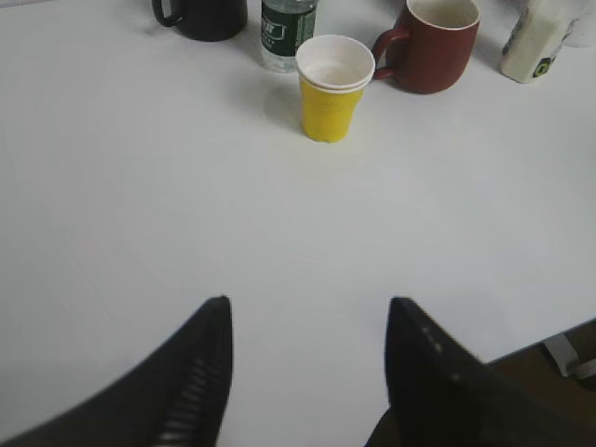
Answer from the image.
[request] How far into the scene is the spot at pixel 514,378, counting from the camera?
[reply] It's 34.4 centimetres away.
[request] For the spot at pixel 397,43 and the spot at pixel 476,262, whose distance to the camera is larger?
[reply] The spot at pixel 397,43.
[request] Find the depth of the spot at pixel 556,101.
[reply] I'd say 52.4 centimetres.
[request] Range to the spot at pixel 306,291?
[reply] I'd say 36.7 centimetres.
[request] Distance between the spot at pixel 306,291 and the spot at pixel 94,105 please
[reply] Looks like 29.3 centimetres.
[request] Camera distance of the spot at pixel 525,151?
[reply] Looks like 47.6 centimetres.
